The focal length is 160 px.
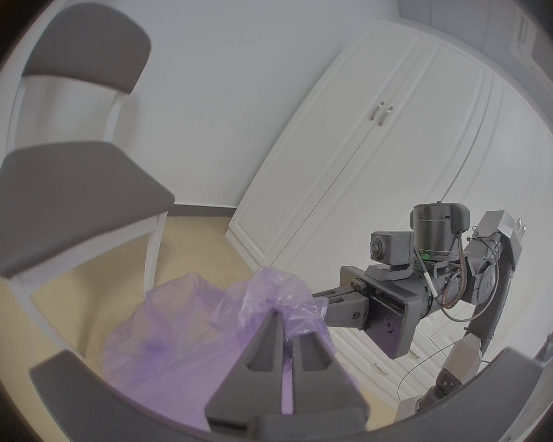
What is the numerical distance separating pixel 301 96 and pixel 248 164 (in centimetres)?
61.2

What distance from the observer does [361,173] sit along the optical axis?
0.602 meters

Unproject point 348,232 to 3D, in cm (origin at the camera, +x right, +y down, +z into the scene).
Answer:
(29.9, 4.8, 63.6)

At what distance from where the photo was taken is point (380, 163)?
55.9 centimetres

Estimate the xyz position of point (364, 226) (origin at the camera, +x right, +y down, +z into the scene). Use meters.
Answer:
(0.354, 0.022, 0.599)

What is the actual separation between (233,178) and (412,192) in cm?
101.6

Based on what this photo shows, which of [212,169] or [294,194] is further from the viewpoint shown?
[212,169]

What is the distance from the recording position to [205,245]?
888 millimetres

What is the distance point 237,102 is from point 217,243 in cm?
81.4

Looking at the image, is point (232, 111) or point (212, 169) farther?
point (212, 169)

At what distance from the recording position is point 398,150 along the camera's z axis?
51.5 centimetres

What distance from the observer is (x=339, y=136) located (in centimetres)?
64.7

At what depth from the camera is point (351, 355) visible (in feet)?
1.932

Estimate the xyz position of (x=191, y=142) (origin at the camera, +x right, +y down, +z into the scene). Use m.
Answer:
(-0.431, -0.397, 0.718)

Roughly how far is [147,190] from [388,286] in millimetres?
437

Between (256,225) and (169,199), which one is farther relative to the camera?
(256,225)

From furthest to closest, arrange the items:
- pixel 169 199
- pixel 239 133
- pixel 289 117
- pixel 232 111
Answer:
pixel 289 117 → pixel 239 133 → pixel 232 111 → pixel 169 199

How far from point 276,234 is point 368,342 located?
692mm

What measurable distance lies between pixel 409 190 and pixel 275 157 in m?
0.656

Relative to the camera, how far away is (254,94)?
75.2 centimetres

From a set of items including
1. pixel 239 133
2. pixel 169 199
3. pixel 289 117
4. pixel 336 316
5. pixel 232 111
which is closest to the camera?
pixel 336 316

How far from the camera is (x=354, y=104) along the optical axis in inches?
23.52

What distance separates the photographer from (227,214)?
1.273m
